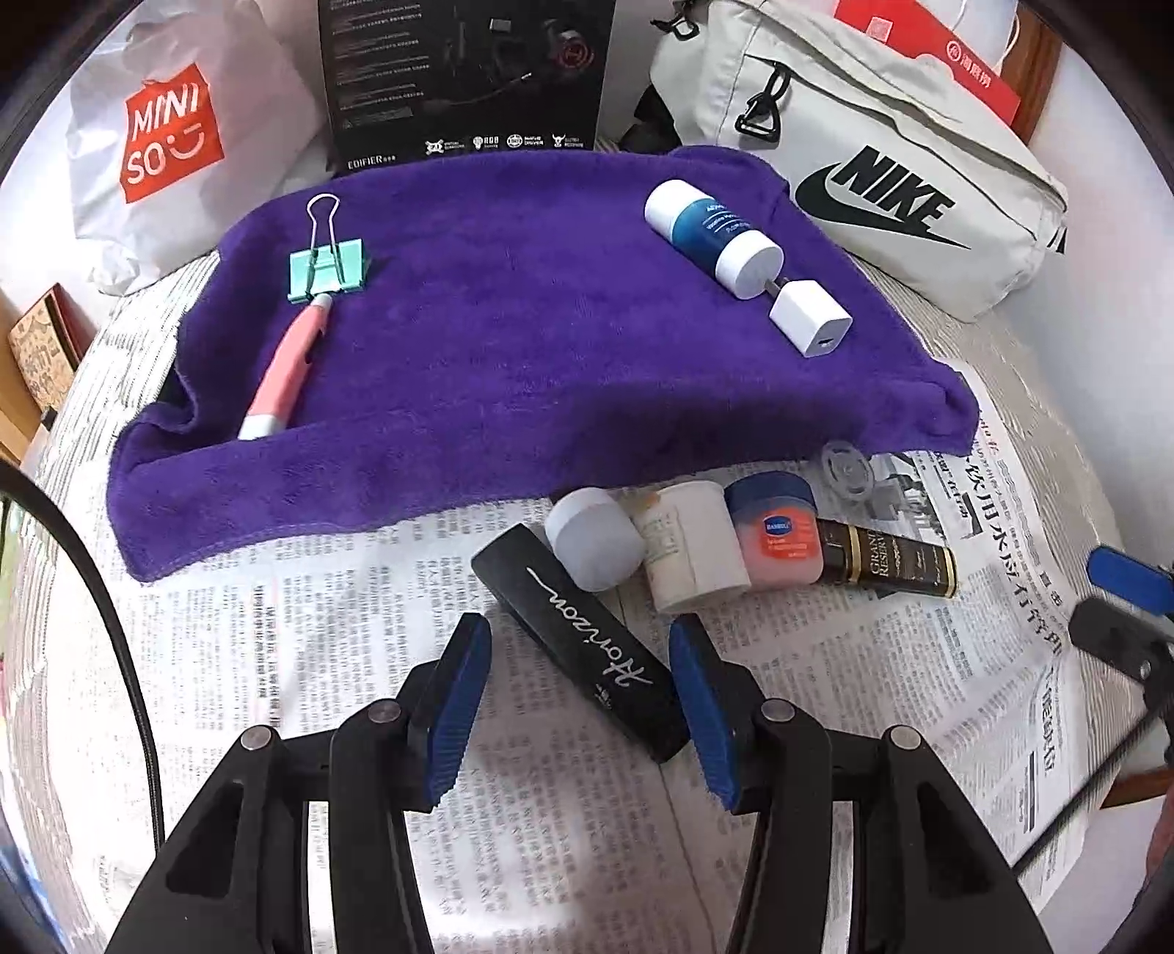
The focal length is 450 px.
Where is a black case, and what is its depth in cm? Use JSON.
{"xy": [580, 641], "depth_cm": 11.8}
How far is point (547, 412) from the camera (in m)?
0.119
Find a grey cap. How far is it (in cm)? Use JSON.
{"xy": [593, 540], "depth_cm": 12.1}
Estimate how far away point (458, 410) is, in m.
0.116
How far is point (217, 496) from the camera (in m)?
0.109
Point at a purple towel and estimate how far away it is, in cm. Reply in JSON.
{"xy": [513, 329], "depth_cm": 17.6}
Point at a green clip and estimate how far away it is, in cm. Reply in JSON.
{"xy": [326, 266], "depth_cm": 17.3}
